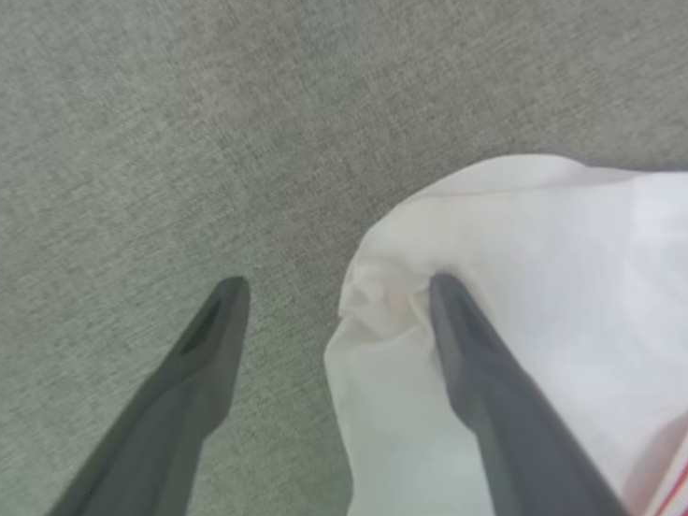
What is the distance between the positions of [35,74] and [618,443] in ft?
0.649

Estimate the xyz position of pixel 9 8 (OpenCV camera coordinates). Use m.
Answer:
(-0.095, -0.071, 0.128)

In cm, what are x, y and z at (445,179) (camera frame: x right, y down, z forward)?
(2.8, -2.2, 12.5)

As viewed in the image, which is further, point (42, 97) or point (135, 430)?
point (42, 97)

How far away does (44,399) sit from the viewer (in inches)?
5.32

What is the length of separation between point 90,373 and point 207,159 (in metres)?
0.071

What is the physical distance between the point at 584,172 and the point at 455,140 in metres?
0.036

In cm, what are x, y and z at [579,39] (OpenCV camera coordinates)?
(6.5, -6.0, 12.2)

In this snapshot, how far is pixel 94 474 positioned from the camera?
6.3 centimetres

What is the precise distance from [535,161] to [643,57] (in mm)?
43

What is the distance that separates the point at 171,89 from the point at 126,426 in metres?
0.093

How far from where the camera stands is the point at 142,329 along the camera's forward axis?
132 mm

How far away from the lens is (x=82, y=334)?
0.436 ft

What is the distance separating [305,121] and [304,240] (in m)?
0.033

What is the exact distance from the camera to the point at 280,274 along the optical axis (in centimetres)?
13.0

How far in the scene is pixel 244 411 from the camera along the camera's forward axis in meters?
0.134

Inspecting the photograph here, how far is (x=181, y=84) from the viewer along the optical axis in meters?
0.126

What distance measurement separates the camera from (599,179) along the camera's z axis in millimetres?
119

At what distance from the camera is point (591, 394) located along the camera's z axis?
4.96 inches

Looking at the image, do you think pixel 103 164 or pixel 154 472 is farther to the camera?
pixel 103 164

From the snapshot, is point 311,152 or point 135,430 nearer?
point 135,430
